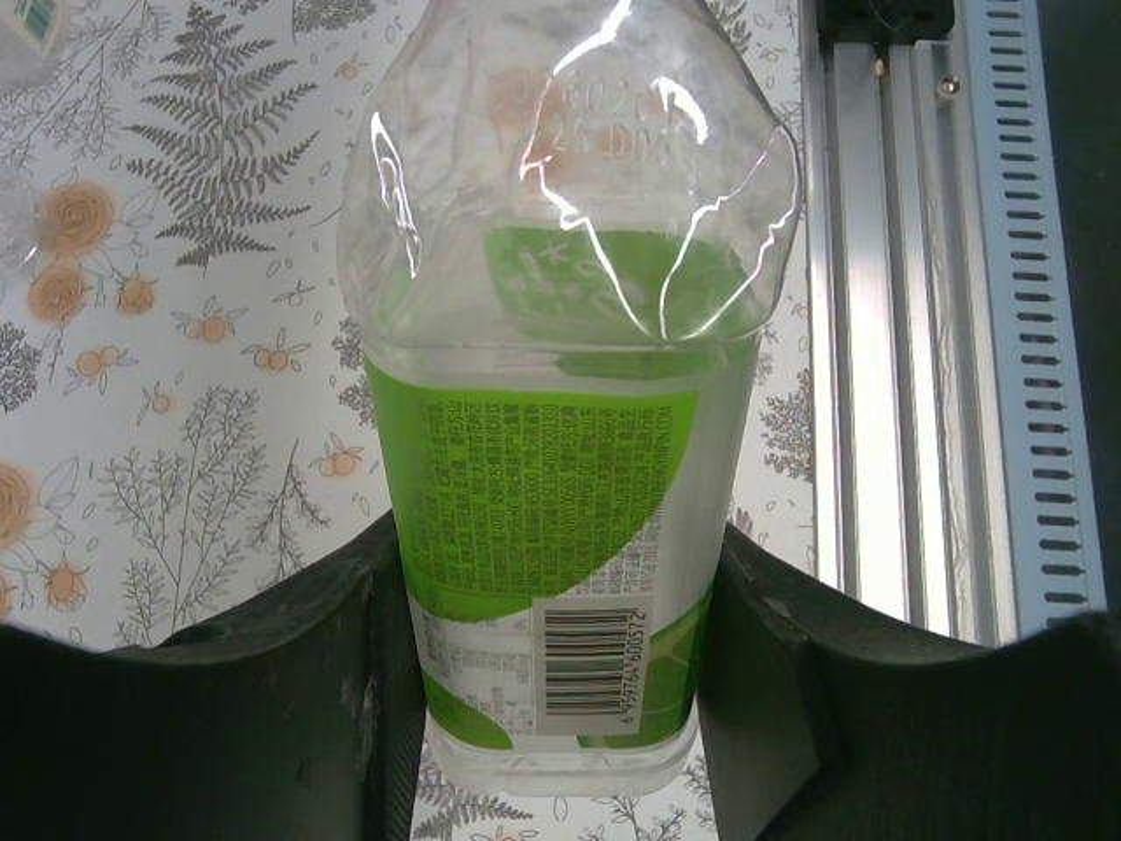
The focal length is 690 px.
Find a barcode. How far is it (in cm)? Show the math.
Location: (589, 647)
Edges: (543, 666), (643, 666)
Apparent size = 643 - 543 = 100 px
True size ~ 1.5 cm
Distance from the camera = focal length * true size / apparent size = 690 * 1.5 / 100 = 10.3 cm
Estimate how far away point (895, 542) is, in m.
0.310
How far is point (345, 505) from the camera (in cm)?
31.3
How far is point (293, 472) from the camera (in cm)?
31.6
